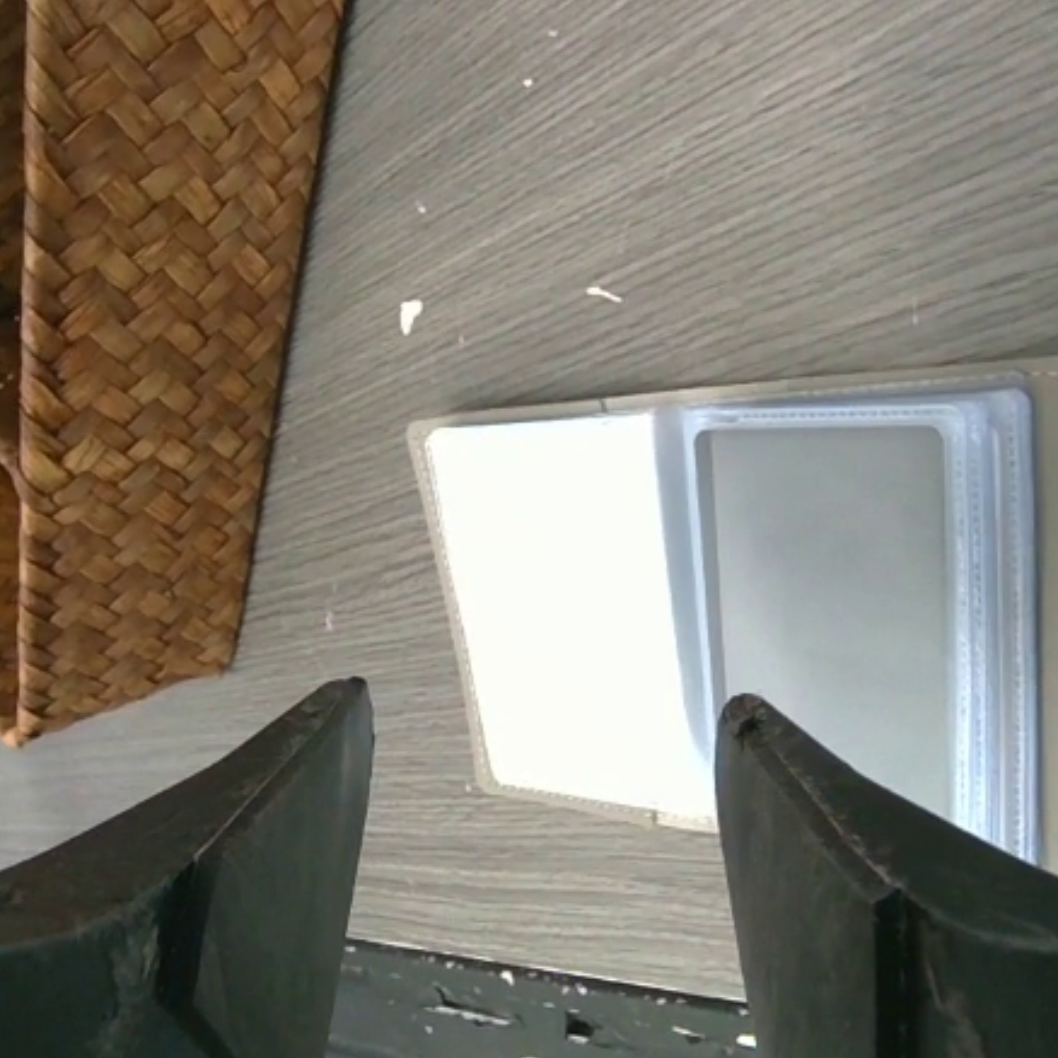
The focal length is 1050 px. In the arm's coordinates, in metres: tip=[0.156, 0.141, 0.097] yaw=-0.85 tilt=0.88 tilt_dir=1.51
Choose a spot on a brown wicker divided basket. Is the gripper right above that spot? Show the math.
Brown wicker divided basket: pixel (35, 382)
Spot straight below the gripper: (811, 585)
Error right in the image: about -0.171 m
Error up in the image: about 0.036 m
Image right, in the arm's axes = (cos(yaw), sin(yaw)) = (cos(-0.85), sin(-0.85)) = (0.660, -0.751)
Image up, in the arm's axes = (-sin(yaw), cos(yaw)) = (0.751, 0.660)
Move = error right * image right + error up * image up = -0.171 * (0.660, -0.751) + 0.036 * (0.751, 0.660) = (-0.086, 0.152) m
Goal = tip + move = (0.156, 0.141) + (-0.086, 0.152) = (0.070, 0.293) m
Length of the move = sqrt((-0.086)^2 + 0.152^2) = 0.175 m
Lined up (within 0.02 m)? 0.175 >= 0.02, so no
